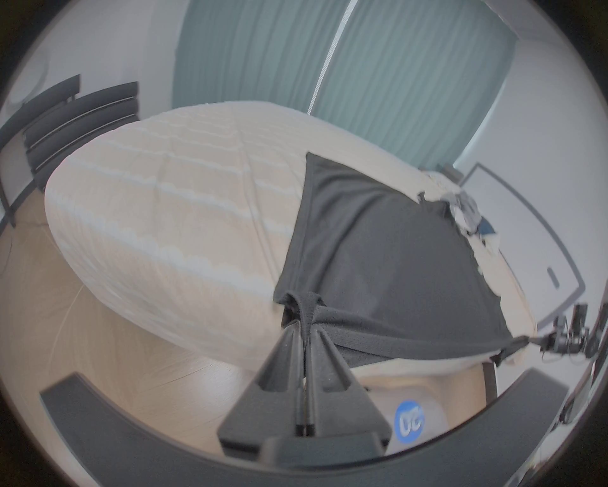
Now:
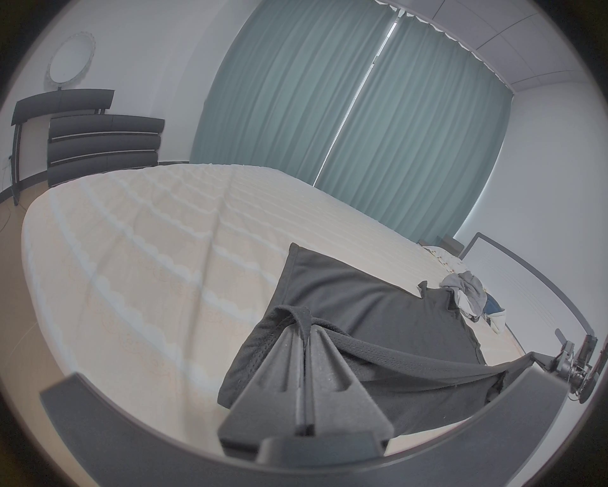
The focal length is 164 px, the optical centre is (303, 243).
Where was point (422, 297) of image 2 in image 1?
[420, 203]
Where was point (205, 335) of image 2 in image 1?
[266, 202]
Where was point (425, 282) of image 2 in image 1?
[423, 193]
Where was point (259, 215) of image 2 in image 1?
[272, 135]
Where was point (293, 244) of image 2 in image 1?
[308, 153]
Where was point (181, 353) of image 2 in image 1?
[253, 212]
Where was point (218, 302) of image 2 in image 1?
[268, 184]
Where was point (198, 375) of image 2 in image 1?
[270, 223]
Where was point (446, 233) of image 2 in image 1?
[446, 161]
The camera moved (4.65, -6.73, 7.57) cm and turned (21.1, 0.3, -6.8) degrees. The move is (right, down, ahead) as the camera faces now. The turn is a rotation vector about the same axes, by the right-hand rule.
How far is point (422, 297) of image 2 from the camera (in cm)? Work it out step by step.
In image 1: (420, 203)
Lens distortion: too large to triangulate
Depth by eye ≈ 38.4 cm
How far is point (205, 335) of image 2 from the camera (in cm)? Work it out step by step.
In image 1: (266, 202)
Lens distortion: too large to triangulate
Depth by eye ≈ 12.6 cm
